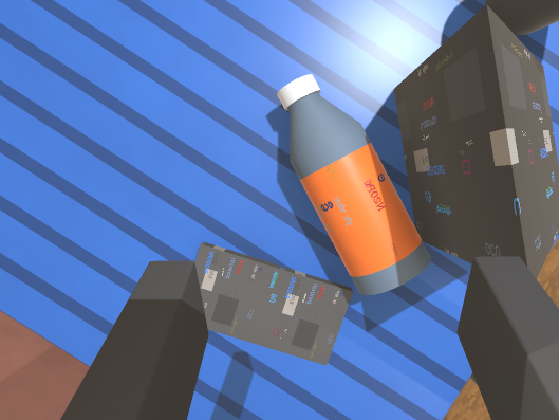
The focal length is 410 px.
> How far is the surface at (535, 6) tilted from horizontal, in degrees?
84 degrees
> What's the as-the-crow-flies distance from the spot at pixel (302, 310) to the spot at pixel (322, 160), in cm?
12.7 centimetres
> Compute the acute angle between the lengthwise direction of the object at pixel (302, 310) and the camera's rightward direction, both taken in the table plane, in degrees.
18 degrees
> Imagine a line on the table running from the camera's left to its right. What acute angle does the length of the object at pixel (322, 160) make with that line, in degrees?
62 degrees
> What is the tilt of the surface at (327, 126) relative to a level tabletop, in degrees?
29 degrees
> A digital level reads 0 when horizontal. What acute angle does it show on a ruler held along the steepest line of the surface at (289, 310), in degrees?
11 degrees
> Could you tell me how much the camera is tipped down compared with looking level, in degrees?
86 degrees
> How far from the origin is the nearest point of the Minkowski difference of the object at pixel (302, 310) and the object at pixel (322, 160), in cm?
0.8 centimetres
